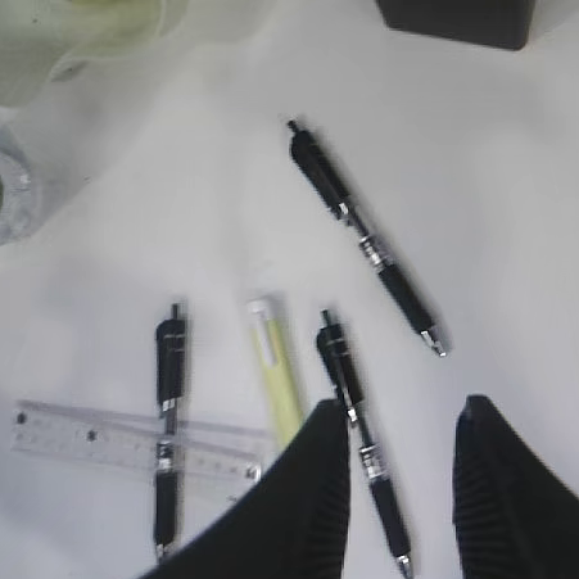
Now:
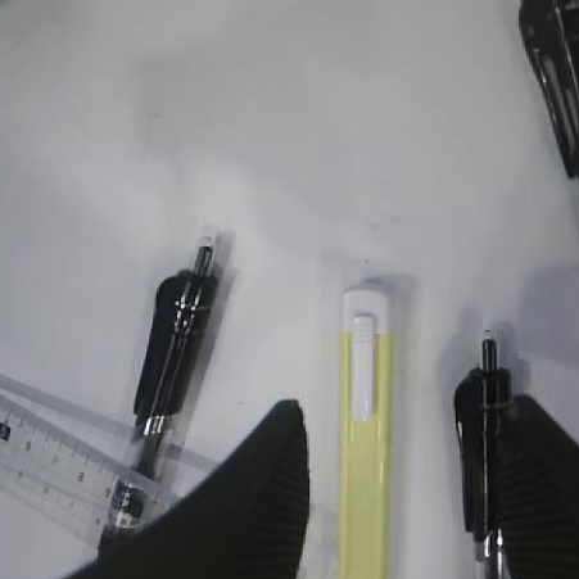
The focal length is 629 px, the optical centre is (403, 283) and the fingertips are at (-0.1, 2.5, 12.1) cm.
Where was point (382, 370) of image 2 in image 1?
[273, 337]
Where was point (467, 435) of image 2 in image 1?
[326, 360]
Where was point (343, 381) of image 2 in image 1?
[256, 348]
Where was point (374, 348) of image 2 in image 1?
[266, 329]
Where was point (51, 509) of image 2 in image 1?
[125, 469]
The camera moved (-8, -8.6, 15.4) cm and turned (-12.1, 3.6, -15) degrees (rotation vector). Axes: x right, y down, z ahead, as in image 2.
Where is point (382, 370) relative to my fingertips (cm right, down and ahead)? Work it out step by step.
Same point in image 1: (273, 337)
Lens distortion: small
With the camera's turn undone = (273, 337) rotated by (12.1, -3.6, 15) degrees = (238, 163)
Parallax in y = 163 - 370 = -207 px
Pixels from centre = 163 - 283 = -120 px
Depth = (focal length * move down - pixels from centre * move ahead) / parallax = (629 * (-8.6) - (-120) * 15.4) / (-207) = (-5409.4 - (-1848)) / (-207) = -3561.4 / (-207) = 17.2 cm
Right of the camera = (x - centre x) * depth / focal length = (382 - 403) * 17.2 / 629 = -0.6 cm
Down from the camera = (y - centre y) * depth / focal length = (370 - 283) * 17.2 / 629 = 2.4 cm
From the fingertips = (right, down, depth) - fingertips = (-0.6, 2.4, 17.2) - (-0.1, 2.5, 12.1) = (-0.5, -0.1, 5.1) cm
Between the fingers? no
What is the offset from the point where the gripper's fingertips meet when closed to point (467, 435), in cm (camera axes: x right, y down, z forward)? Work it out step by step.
Same point in image 1: (326, 360)
Lens distortion: small
With the camera's turn undone = (326, 360) rotated by (12.1, -3.6, 15) degrees = (286, 200)
Parallax in y = 200 - 435 = -235 px
Pixels from centre = 200 - 283 = -83 px
Depth = (focal length * move down - pixels from centre * move ahead) / parallax = (629 * (-8.6) - (-83) * 15.4) / (-235) = (-5409.4 - (-1278.2)) / (-235) = -4131.2 / (-235) = 17.6 cm
Right of the camera = (x - centre x) * depth / focal length = (467 - 403) * 17.6 / 629 = 1.8 cm
Down from the camera = (y - centre y) * depth / focal length = (435 - 283) * 17.6 / 629 = 4.3 cm
From the fingertips = (right, down, depth) - fingertips = (1.8, 4.3, 17.6) - (-0.1, 2.5, 12.1) = (1.9, 1.8, 5.5) cm
Between the fingers? no
